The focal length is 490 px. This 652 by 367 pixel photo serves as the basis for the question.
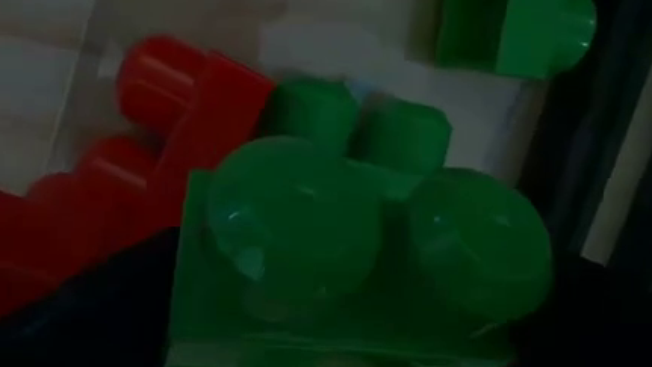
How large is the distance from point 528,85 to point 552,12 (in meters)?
0.039

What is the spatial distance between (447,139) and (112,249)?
0.104m

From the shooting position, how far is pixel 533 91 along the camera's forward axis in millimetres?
187

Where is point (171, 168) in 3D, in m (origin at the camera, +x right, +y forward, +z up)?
(-0.040, 0.126, 0.004)

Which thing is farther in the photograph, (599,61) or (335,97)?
(599,61)

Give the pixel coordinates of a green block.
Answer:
[357,251]

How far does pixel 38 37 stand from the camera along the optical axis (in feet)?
0.468

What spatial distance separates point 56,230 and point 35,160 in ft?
0.186

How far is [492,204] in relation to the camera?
0.266ft

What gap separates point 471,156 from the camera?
189 mm

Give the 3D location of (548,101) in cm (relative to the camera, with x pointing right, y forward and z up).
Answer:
(8.3, 18.8, 3.1)

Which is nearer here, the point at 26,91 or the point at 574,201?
the point at 26,91

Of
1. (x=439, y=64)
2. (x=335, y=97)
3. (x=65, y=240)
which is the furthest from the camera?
(x=439, y=64)

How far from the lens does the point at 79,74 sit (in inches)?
5.84

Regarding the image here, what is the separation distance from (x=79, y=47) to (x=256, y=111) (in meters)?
0.064

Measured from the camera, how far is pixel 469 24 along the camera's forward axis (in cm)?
16.1

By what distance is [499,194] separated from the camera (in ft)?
0.272

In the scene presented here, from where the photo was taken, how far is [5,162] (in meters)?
0.150
